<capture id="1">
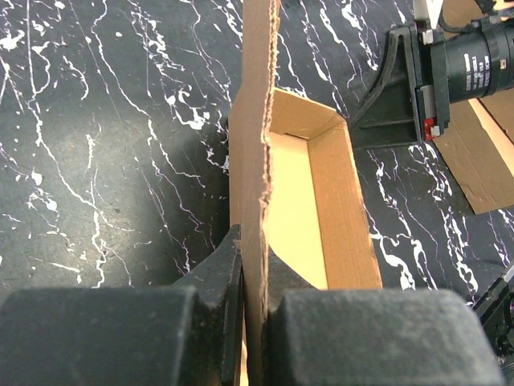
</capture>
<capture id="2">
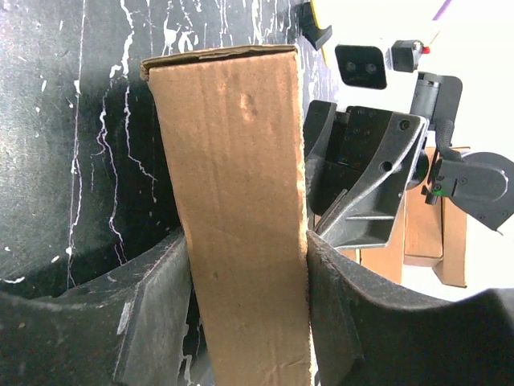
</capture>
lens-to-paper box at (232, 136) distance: 10.9 cm
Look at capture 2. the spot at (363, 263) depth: 48.1 cm
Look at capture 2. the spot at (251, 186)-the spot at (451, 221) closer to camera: the spot at (251, 186)
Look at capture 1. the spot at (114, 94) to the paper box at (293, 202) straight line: 18.2 cm
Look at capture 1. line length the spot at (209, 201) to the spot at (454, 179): 36.5 cm
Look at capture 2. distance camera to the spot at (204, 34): 18.8 cm
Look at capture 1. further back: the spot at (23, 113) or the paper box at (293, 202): the paper box at (293, 202)
